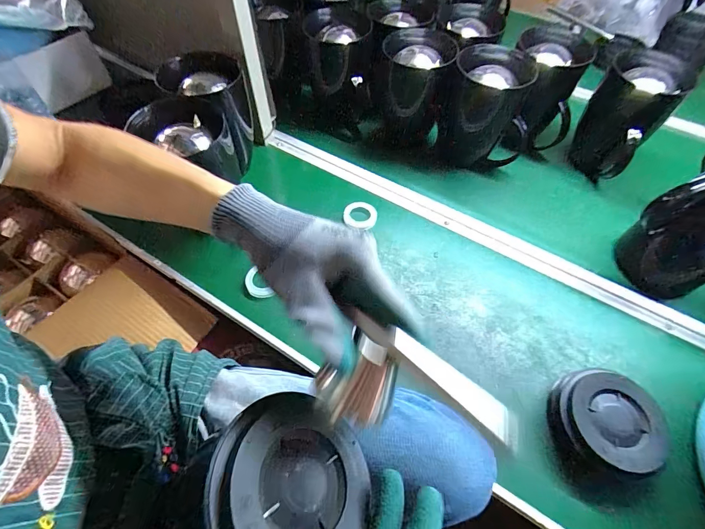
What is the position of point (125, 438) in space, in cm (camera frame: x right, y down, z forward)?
(-20.8, 16.0, 32.8)

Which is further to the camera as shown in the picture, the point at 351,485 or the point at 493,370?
the point at 493,370

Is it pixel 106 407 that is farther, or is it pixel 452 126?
pixel 452 126

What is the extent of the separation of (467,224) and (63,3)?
863 mm

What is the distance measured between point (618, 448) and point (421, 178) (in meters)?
0.585

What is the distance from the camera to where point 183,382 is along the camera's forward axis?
400 millimetres

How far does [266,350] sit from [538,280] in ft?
1.526

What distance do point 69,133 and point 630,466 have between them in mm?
660

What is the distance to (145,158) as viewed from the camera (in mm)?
304

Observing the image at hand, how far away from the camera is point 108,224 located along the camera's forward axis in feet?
2.034

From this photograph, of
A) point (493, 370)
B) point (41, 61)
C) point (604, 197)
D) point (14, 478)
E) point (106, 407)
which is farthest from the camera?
point (41, 61)

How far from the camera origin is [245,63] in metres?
0.610

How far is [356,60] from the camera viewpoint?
0.693 m

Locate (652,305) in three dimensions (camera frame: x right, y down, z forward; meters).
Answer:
(0.477, 0.065, 0.568)

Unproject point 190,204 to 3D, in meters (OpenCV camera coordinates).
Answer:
(-0.133, -0.049, 0.292)

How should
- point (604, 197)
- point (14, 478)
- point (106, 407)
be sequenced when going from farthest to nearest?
point (604, 197)
point (106, 407)
point (14, 478)

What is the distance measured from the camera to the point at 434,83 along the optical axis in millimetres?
646

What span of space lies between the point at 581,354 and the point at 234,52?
0.738 metres

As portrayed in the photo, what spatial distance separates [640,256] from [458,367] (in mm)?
357

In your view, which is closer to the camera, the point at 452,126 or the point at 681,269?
the point at 681,269

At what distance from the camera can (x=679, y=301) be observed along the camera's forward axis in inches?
22.87

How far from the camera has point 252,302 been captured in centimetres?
55.2

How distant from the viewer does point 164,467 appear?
13.47 inches
